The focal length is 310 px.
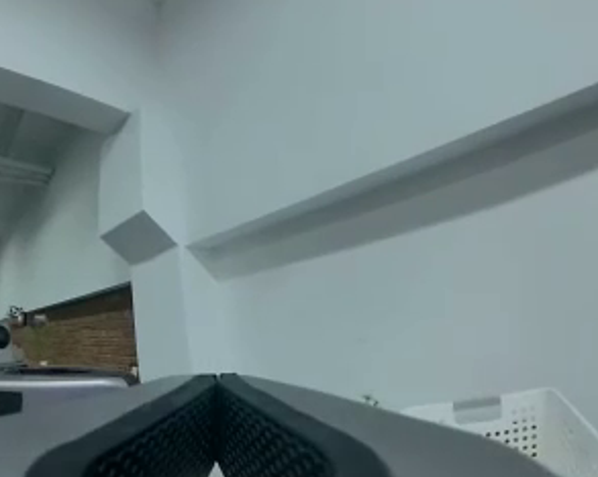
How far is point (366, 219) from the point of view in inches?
39.50

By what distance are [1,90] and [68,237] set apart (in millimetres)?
1500

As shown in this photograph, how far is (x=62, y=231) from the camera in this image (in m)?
2.122

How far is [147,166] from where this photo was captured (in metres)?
1.144

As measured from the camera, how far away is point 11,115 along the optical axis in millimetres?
1839

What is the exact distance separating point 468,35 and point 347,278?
0.795 m

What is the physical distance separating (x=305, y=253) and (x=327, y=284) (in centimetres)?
13.5

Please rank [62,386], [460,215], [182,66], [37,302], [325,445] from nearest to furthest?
[325,445], [62,386], [460,215], [182,66], [37,302]

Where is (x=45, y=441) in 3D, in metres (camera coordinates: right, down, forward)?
(-0.057, 0.051, 0.050)

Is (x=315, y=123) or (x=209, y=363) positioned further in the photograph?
(x=209, y=363)

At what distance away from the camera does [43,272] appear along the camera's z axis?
227.4 centimetres

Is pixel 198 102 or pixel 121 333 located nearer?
pixel 198 102

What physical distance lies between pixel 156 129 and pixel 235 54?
49.7cm

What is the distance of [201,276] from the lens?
47.85 inches

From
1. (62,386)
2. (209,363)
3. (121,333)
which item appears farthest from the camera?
(121,333)

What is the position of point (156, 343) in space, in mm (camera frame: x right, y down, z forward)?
(-581, 454, 1163)

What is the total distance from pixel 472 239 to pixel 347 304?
0.416 meters

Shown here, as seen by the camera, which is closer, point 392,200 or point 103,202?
point 392,200

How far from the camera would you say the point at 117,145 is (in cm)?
125.8

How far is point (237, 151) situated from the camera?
1099 mm

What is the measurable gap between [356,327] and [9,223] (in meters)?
5.065

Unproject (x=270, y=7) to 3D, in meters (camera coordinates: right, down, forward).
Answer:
(-0.076, -0.970, 1.101)

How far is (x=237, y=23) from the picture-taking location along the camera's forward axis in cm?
118.7
